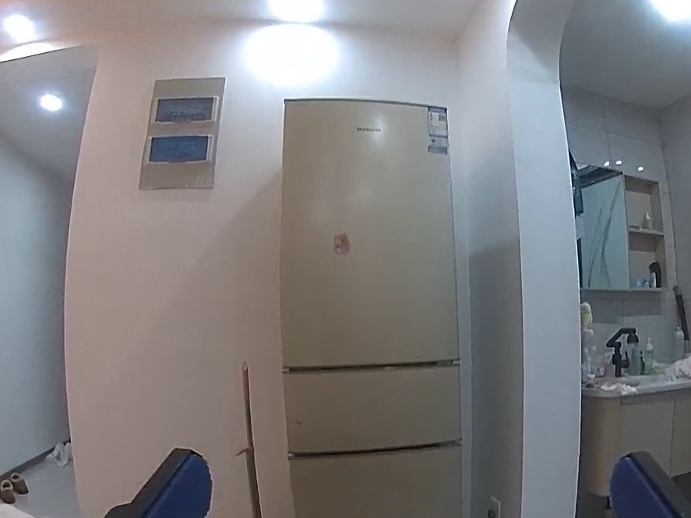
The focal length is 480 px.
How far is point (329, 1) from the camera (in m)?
1.732
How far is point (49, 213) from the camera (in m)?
3.085
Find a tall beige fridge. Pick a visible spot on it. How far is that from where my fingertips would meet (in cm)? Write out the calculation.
Where the fingertips would meet: at (406, 439), depth ≈ 13.1 cm
Tall beige fridge: at (368, 253), depth ≈ 137.3 cm
Ahead = object depth - fingertip depth = 137.3 - 13.1 = 124.2 cm
Right of the fingertips ≈ -11.2 cm
Down from the fingertips ≈ -21.2 cm
Distance = sqrt(ahead^2 + right^2 + down^2) = sqrt(124.2^2 + (-11.2)^2 + (-21.2)^2) = 126.5 cm
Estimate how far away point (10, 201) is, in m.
2.502
